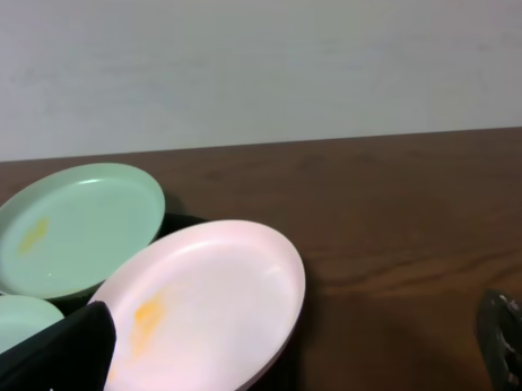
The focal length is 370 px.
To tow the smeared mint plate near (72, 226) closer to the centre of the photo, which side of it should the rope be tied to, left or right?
Right.
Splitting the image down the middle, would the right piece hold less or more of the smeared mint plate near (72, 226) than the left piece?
Less.
